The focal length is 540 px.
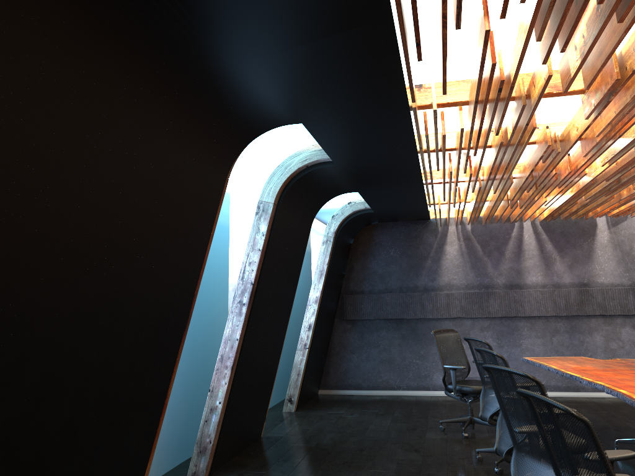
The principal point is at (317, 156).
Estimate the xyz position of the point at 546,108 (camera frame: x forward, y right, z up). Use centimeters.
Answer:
(581, 244, 51)

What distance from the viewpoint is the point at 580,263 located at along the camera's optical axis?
9472 mm

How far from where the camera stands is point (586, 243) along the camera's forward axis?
9.53 meters

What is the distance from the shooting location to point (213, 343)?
22.4 ft

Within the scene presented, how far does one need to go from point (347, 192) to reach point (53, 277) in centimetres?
487

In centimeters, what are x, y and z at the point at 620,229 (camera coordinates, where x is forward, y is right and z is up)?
(947, 527, -127)

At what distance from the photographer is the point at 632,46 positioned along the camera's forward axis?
3.23 metres

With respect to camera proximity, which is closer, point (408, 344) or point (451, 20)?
point (451, 20)

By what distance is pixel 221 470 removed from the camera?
18.1ft

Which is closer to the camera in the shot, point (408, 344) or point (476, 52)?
point (476, 52)

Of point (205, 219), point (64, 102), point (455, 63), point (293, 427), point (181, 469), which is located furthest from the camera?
point (293, 427)

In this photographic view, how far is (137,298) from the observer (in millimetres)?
3496

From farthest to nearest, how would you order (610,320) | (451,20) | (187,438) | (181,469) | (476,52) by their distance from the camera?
(610,320) > (187,438) > (181,469) > (451,20) > (476,52)

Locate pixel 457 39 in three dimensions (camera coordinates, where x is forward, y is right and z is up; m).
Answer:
(4.21, 1.09, 0.91)

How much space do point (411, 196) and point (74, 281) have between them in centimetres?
545

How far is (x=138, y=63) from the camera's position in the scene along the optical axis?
9.57ft

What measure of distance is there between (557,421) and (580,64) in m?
1.92

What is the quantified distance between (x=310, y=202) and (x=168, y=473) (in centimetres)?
325

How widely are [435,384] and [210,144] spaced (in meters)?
7.41

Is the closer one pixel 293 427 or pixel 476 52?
pixel 476 52

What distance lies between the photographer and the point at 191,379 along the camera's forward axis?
20.2ft

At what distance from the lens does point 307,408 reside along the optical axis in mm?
8641

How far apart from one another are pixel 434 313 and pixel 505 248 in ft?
5.71
